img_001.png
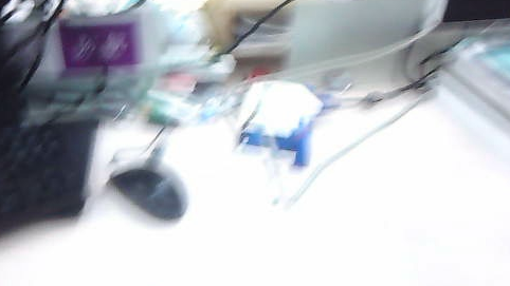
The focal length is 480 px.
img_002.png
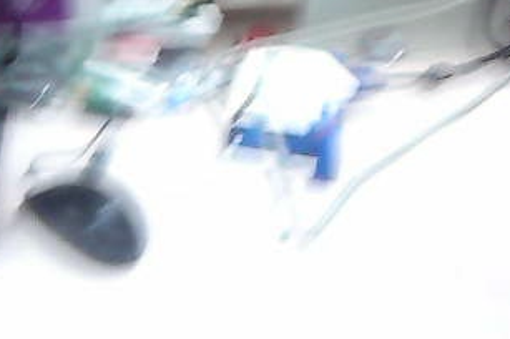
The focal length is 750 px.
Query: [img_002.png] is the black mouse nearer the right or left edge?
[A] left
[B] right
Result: [A] left
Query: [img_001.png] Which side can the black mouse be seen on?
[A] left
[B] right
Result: [A] left
